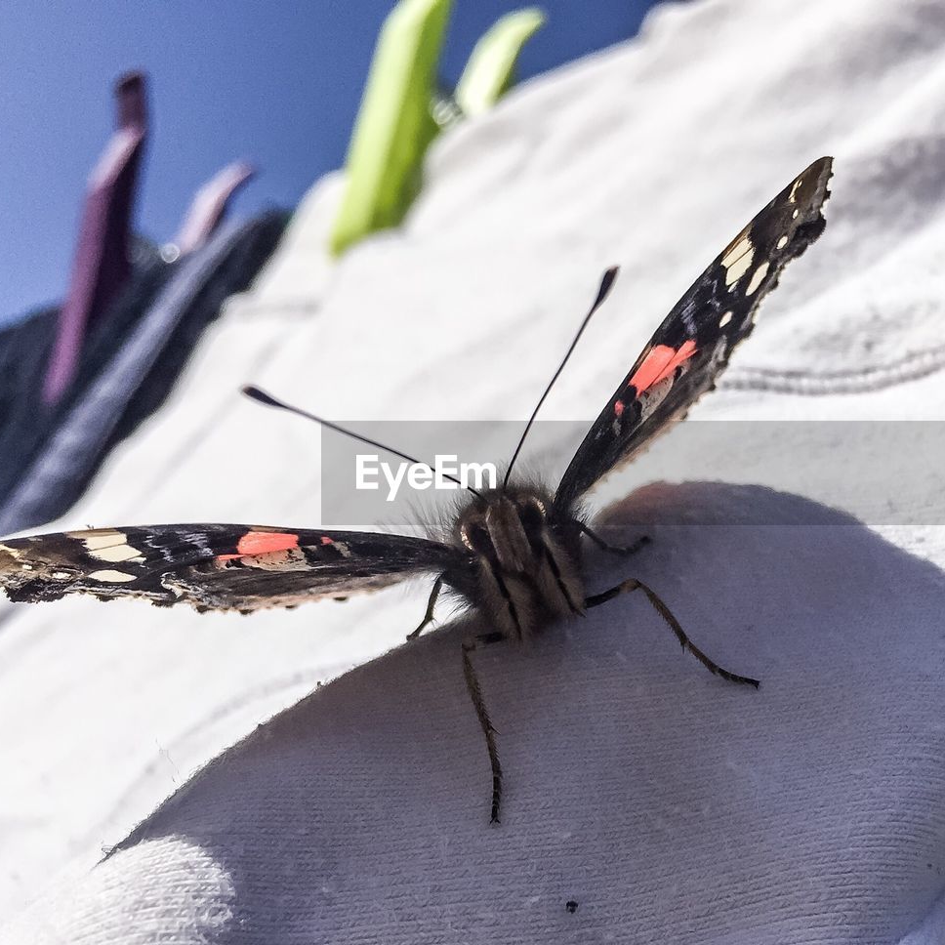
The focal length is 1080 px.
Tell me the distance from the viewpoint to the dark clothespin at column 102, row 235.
~16.7 centimetres
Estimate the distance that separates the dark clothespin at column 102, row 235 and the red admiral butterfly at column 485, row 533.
~12.1 centimetres
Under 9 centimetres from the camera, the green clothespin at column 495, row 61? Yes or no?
No
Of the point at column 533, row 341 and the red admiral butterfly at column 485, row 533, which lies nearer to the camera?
The red admiral butterfly at column 485, row 533
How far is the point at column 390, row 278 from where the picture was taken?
~14.9 centimetres
